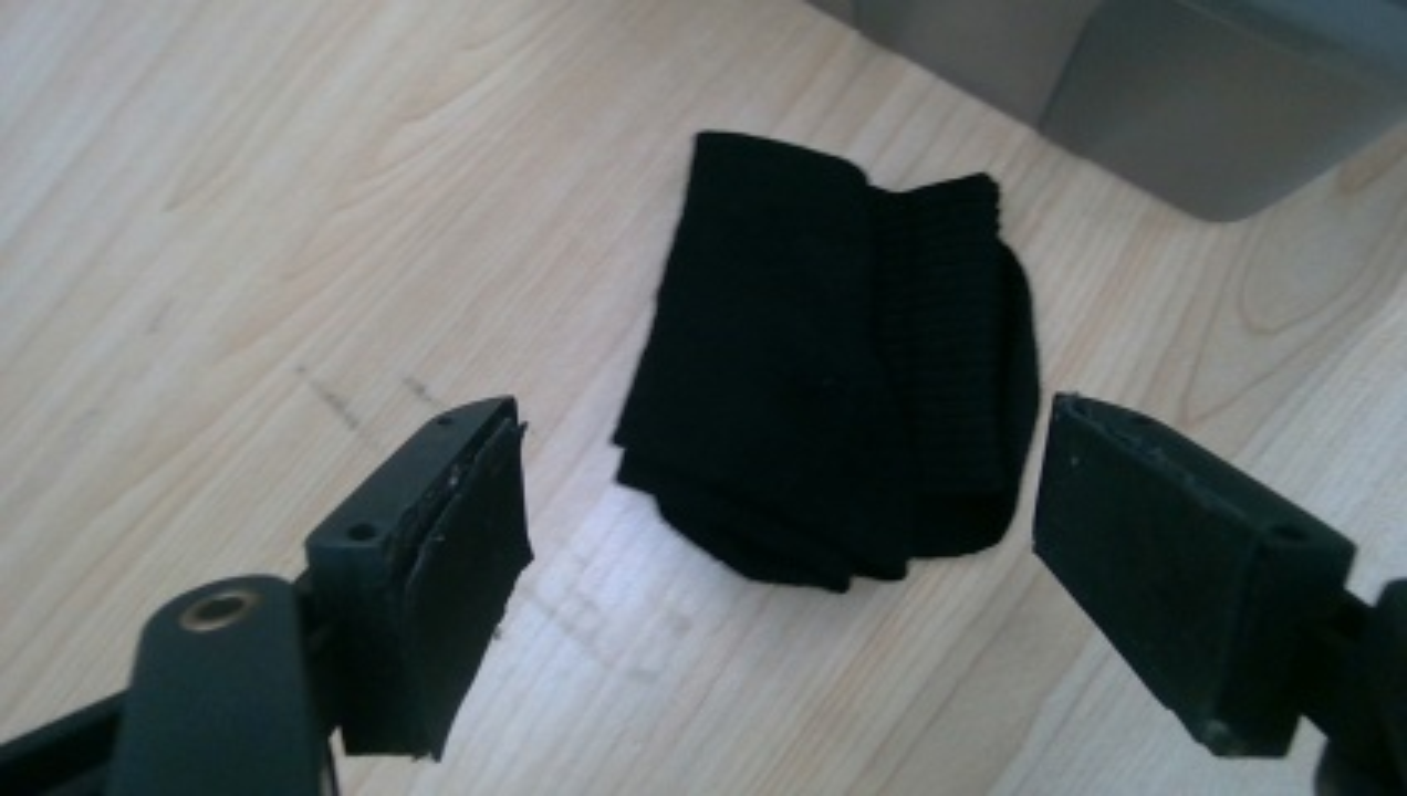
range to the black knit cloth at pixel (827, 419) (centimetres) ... 16
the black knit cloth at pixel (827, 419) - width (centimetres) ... 10
